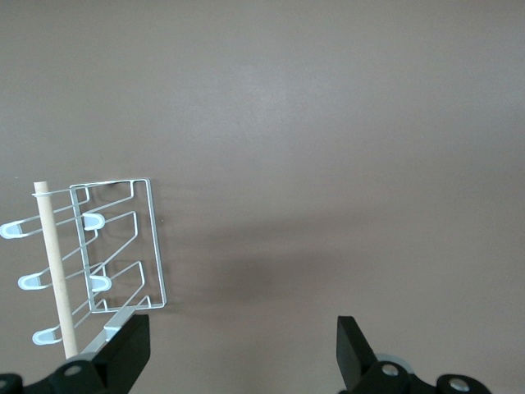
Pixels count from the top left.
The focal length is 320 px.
What's the move from fingertips to the light wooden dowel, per gripper axis? Answer in a sentence. -> 249 mm left, 60 mm up and 206 mm forward to get there.
